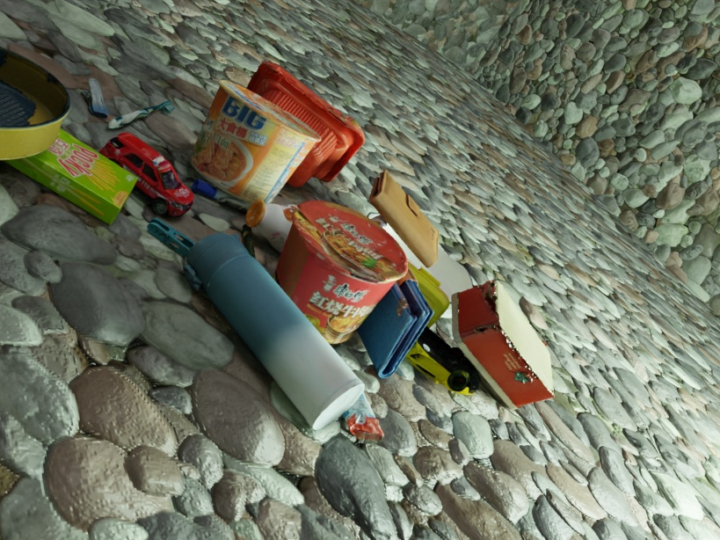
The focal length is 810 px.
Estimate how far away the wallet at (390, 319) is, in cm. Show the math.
Edges: (409, 273), (382, 378)
Real size parallel to the image plane ≈ 12.5 cm
Size in pixels = √((409 − 382)² + (378 − 273)²) = 108 px
Depth = focal length × real size / size in pixels = 810 × 12.5 / 108 = 93.8 cm
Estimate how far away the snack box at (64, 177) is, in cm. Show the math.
Edges: (10, 160), (112, 222)
Real size parallel to the image plane ≈ 12.3 cm
Size in pixels = √((112 − 10)² + (222 − 160)²) = 119 px
Depth = focal length × real size / size in pixels = 810 × 12.3 / 119 = 83.7 cm
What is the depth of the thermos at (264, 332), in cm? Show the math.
Edges: (202, 238), (343, 414)
Real size parallel to the image plane ≈ 22.1 cm
Size in pixels = √((343 − 202)² + (414 − 238)²) = 226 px
Depth = focal length × real size / size in pixels = 810 × 22.1 / 226 = 79.2 cm
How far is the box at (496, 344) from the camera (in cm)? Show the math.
Edges: (464, 290), (545, 400)
Real size parallel to the image plane ≈ 17.4 cm
Size in pixels = √((545 − 464)² + (400 − 290)²) = 137 px
Depth = focal length × real size / size in pixels = 810 × 17.4 / 137 = 102.9 cm
